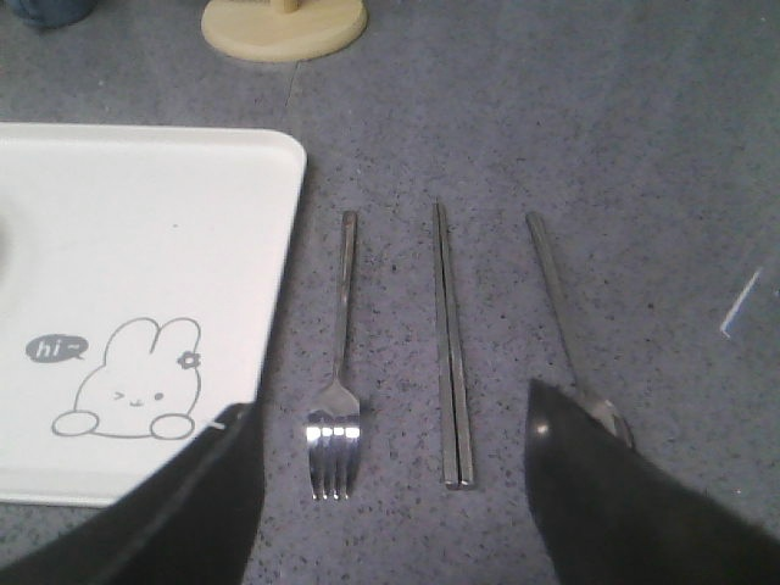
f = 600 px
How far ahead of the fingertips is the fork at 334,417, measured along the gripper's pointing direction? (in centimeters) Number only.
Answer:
14.3
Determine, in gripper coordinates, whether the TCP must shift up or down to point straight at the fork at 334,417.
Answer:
down
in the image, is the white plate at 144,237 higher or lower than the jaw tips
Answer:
higher
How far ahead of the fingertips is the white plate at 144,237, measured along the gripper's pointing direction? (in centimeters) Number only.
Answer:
25.8
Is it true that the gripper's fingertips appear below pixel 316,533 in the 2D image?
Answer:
no
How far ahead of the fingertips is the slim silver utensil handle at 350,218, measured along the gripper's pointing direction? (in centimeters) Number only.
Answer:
27.2
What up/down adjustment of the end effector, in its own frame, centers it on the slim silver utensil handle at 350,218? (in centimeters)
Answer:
down 2.7
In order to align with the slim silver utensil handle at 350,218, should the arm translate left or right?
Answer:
left
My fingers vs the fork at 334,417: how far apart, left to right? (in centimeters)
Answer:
left 2.8
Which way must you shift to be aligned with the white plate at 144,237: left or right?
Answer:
left
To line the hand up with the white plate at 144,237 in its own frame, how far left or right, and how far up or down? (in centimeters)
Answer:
left 15.4, down 3.6
